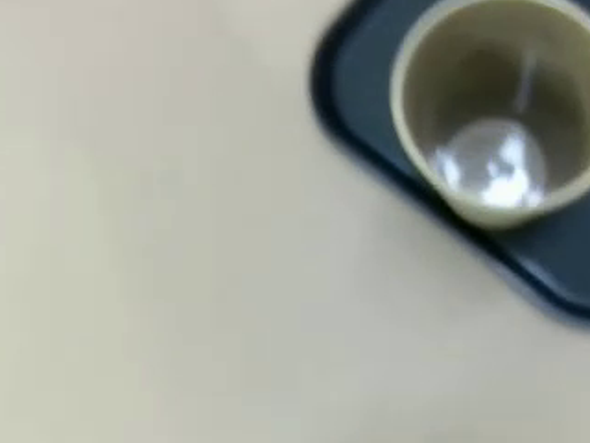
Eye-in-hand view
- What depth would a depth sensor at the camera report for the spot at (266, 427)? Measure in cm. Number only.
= 40.5
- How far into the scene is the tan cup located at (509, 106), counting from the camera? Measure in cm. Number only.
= 37.3
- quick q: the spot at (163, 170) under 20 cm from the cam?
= no
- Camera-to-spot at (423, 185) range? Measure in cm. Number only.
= 39.1
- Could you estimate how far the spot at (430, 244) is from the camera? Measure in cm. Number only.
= 39.0
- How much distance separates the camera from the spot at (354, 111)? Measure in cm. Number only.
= 40.2
